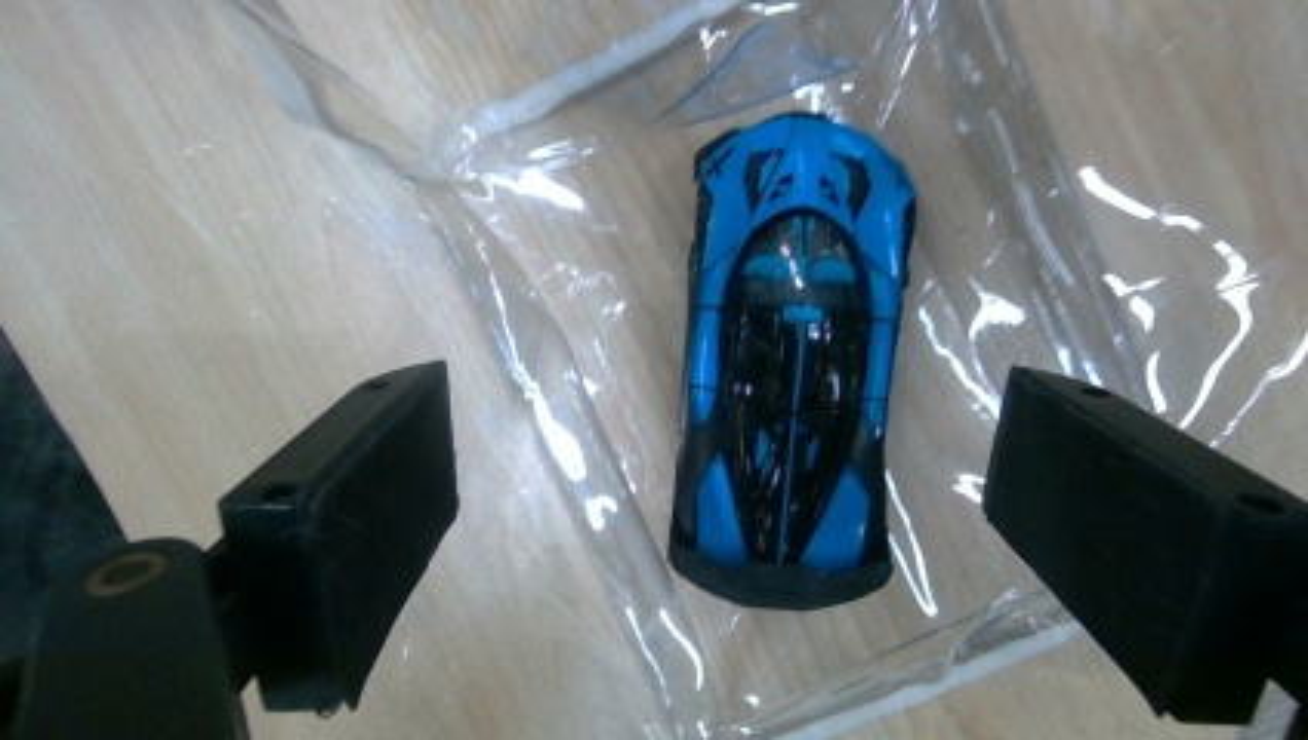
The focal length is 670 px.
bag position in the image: [618, 279]
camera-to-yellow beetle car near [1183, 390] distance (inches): Not visible
